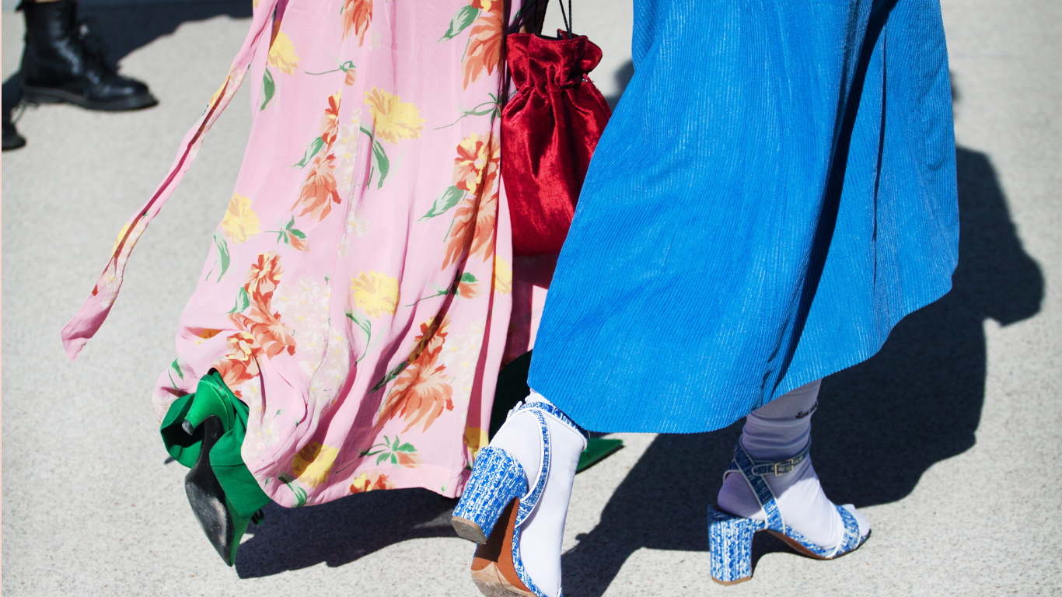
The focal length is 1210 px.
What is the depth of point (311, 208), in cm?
155.9
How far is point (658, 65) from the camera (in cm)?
140.2
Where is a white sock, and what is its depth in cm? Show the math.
Location: (794, 486)
Edge pixels: (768, 403), (819, 545)
Apparent span = sqrt((819 - 768)^2 + (545 - 403)^2) = 151 px
Physical span ≈ 20.2 cm
Distance from the camera = focal length * physical span / apparent span = 1210 * 20.2 / 151 = 161.9 cm
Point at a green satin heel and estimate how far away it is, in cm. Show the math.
Location: (215, 462)
Edge pixels: (200, 379), (235, 562)
Apparent span = sqrt((235 - 200)^2 + (562 - 379)^2) = 186 px
Physical span ≈ 23.4 cm
Distance from the camera = focal length * physical span / apparent span = 1210 * 23.4 / 186 = 152.2 cm
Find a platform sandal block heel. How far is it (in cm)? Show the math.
Location: (742, 529)
Edge pixels: (708, 529), (850, 512)
Apparent span = sqrt((850 - 708)^2 + (529 - 512)^2) = 143 px
Physical span ≈ 19.3 cm
Distance from the camera = focal length * physical span / apparent span = 1210 * 19.3 / 143 = 163.3 cm
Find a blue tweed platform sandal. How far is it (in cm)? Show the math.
Location: (505, 510)
Edge pixels: (487, 595), (533, 402)
Apparent span = sqrt((533 - 487)^2 + (595 - 402)^2) = 198 px
Physical span ≈ 23.3 cm
Distance from the camera = focal length * physical span / apparent span = 1210 * 23.3 / 198 = 142.4 cm
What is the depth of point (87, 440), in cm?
196.4
